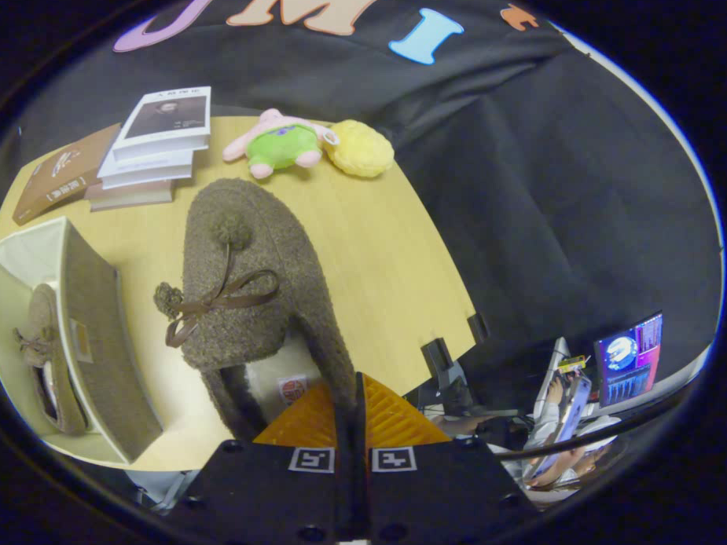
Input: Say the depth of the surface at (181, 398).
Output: 238 millimetres
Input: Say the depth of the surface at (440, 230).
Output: 1144 millimetres
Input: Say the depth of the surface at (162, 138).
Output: 257 millimetres
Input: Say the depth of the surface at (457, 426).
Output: 942 millimetres
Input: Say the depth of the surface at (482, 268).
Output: 1045 millimetres
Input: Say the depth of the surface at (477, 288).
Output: 1096 millimetres
